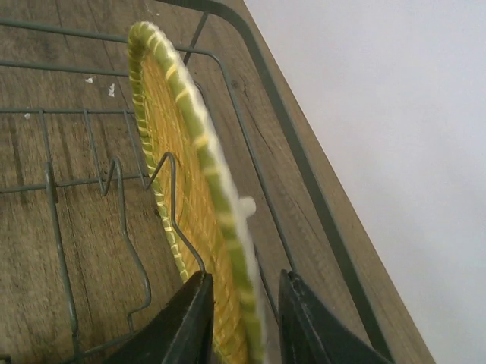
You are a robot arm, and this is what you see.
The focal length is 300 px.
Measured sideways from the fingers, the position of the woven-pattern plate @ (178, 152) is 3.4 cm left.
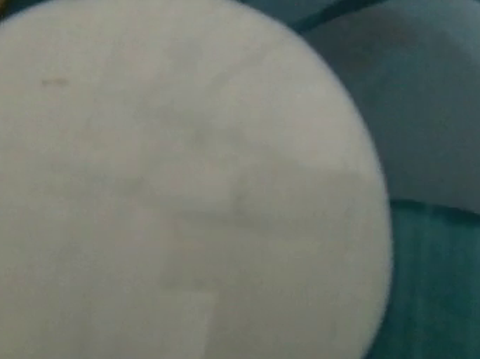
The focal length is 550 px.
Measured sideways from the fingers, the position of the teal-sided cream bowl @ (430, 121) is 1.3 cm right.
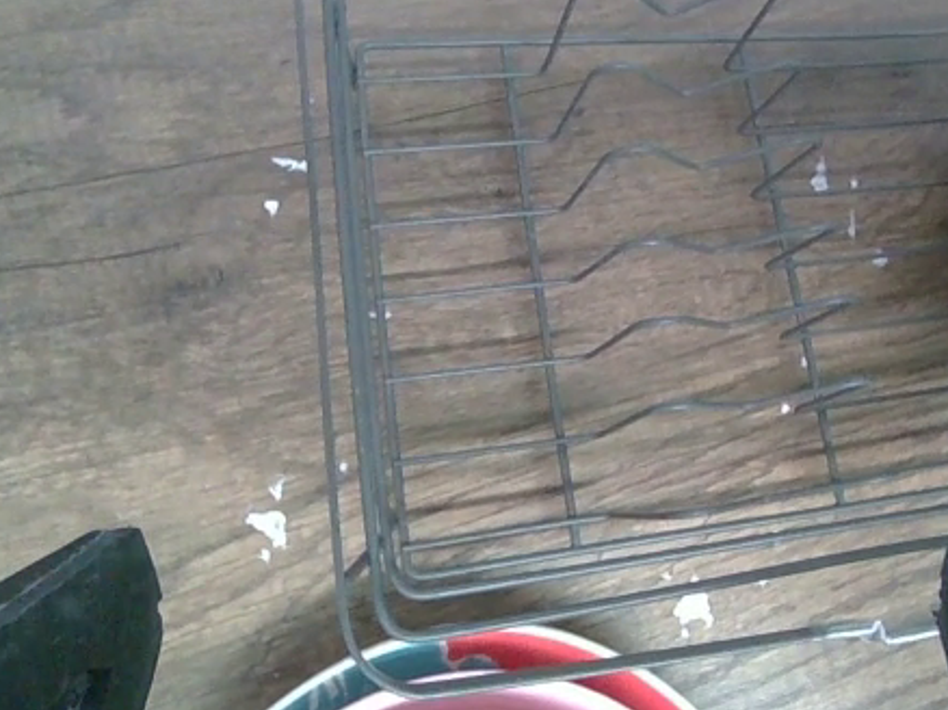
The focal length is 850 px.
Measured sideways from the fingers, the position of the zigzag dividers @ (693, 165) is 6.6 cm right.
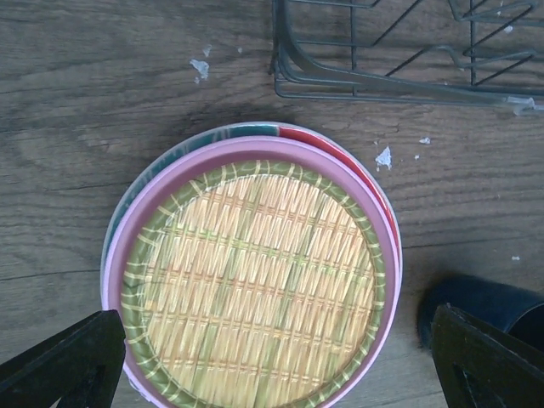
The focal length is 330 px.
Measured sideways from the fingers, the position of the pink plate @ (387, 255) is 8.1 cm right.
